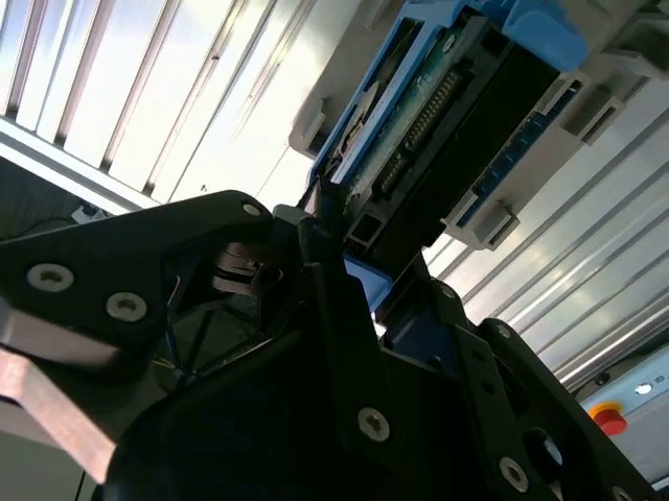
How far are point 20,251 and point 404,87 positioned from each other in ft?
0.386

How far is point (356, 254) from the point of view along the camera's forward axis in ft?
0.415

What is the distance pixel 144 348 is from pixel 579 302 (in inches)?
18.26

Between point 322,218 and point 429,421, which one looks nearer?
point 429,421

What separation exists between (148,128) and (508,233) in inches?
12.44

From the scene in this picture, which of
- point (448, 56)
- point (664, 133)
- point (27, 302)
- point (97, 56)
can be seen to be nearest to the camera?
point (27, 302)

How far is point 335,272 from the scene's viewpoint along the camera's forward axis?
10.1 cm

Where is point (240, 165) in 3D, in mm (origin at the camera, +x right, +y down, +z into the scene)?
(-80, -71, 358)

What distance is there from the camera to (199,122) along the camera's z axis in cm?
34.0

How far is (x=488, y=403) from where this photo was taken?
0.280 ft

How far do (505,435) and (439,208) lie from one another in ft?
0.202

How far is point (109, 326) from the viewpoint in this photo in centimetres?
6.6

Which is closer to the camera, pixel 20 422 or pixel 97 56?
pixel 20 422

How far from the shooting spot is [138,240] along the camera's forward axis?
3.34 inches

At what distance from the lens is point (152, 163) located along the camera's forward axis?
0.359m

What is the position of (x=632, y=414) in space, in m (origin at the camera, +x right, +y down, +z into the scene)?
(0.338, 0.189, 0.461)

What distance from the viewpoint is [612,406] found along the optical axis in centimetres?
44.8

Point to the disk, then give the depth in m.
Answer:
(439, 115), 0.110 m
